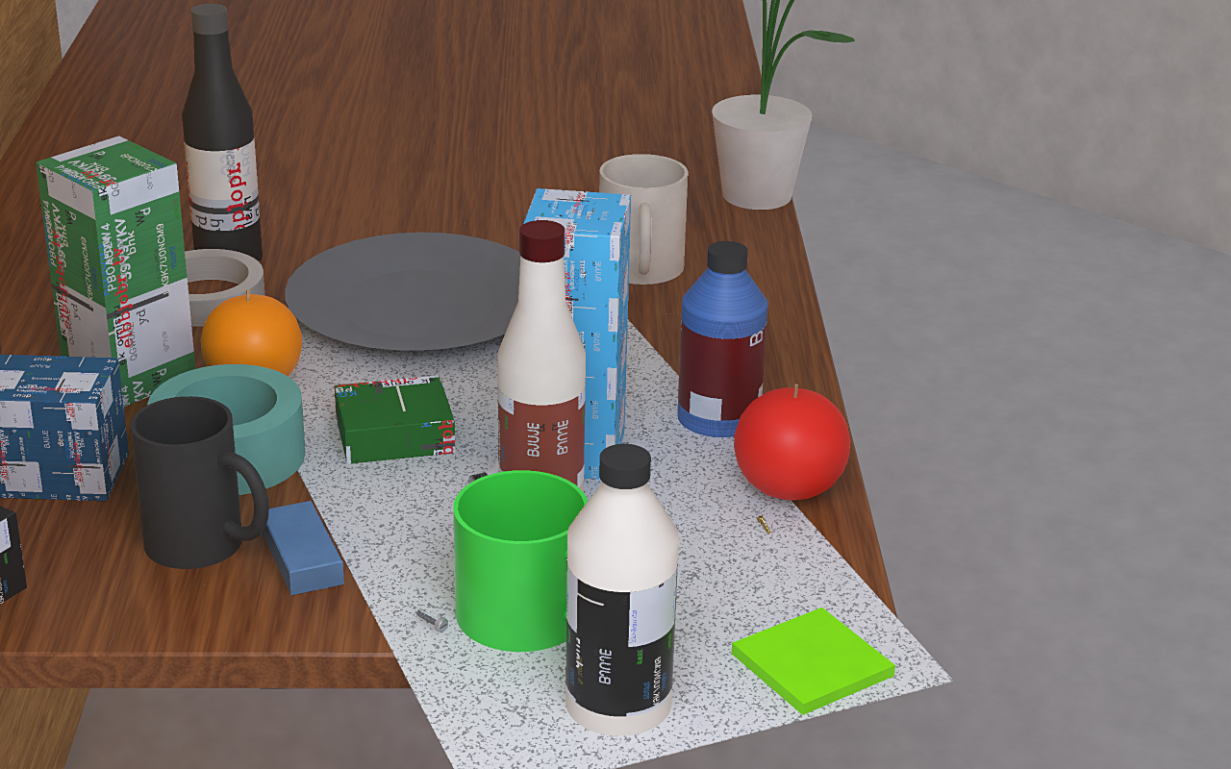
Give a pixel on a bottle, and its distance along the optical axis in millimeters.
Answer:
[219, 143], 1720 millimeters

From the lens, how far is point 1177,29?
3.97 m

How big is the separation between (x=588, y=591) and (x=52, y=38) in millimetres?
1621

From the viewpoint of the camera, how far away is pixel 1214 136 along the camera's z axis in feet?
13.12

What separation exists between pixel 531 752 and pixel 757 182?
82.1 centimetres

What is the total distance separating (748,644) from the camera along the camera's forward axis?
1.30m

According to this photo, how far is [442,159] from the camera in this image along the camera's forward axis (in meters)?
2.01

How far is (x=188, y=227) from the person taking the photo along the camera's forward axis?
6.097 feet

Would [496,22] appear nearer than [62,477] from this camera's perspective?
No

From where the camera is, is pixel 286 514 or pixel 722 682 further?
pixel 286 514

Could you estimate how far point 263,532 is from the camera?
141.3 centimetres

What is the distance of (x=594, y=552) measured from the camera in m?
1.17

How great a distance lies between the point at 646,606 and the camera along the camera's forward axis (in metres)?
1.19

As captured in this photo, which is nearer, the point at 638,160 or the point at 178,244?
the point at 178,244

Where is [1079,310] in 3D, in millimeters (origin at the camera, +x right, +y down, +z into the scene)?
(887, -142, 3844)

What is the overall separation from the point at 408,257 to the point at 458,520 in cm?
55.1

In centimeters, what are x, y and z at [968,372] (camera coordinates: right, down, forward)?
(63.6, -2.2, 361.8)

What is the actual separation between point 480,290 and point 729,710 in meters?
0.60
